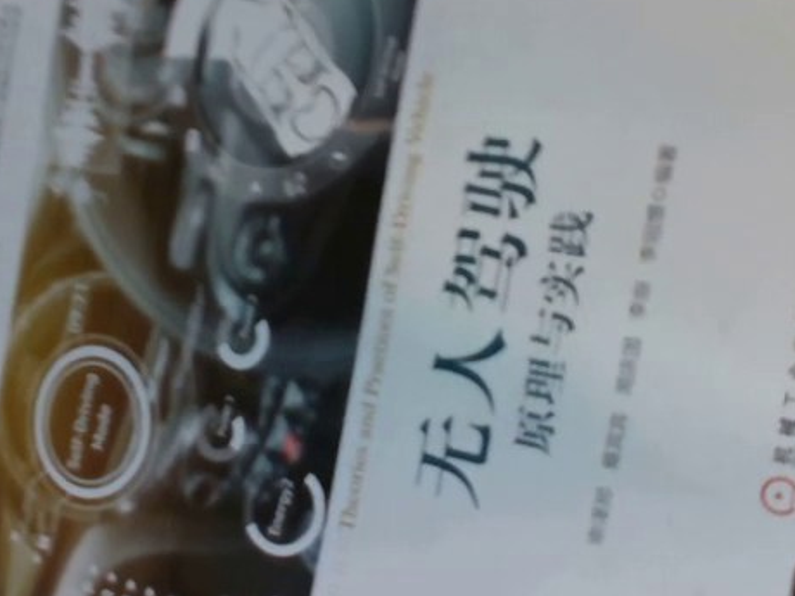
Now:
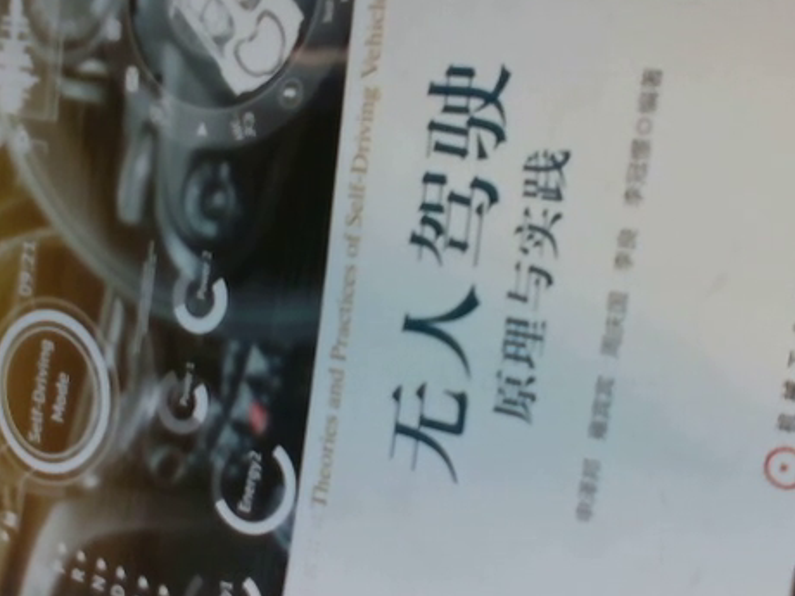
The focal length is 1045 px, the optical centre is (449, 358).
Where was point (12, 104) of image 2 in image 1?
[76, 158]
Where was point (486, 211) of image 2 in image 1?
[515, 264]
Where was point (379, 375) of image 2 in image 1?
[409, 409]
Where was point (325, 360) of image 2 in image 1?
[359, 394]
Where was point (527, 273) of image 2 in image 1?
[550, 319]
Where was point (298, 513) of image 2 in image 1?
[325, 536]
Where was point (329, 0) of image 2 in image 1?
[380, 79]
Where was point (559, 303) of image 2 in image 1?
[578, 346]
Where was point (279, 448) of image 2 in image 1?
[310, 475]
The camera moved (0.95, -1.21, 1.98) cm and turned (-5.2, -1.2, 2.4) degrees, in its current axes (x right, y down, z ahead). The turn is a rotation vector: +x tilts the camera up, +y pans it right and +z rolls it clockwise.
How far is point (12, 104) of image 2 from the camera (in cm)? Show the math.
Same point in image 1: (76, 158)
Lens distortion: small
Corrected for the turn = (76, 158) rotated by (5.2, 1.2, -2.4) degrees = (83, 75)
Parallax in x = 83 - 12 = 71 px
Pixels from centre = 83 - 449 = -366 px
Depth = (focal length * move right - pixels from centre * move ahead) / parallax = (1045 * 0.95 - (-366) * 1.98) / 71 = (992.75 - (-724.68)) / 71 = 1717.43 / 71 = 24.2 cm
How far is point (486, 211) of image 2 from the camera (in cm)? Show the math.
Same point in image 1: (515, 264)
Lens distortion: small
Corrected for the turn = (515, 264) rotated by (5.2, 1.2, -2.4) degrees = (532, 164)
Parallax in y = 164 - 211 = -47 px
Pixels from centre = 164 - 358 = -194 px
Depth = (focal length * move down - pixels from centre * move ahead) / parallax = (1045 * (-1.21) - (-194) * 1.98) / (-47) = (-1264.45 - (-384.12)) / (-47) = -880.33 / (-47) = 18.7 cm
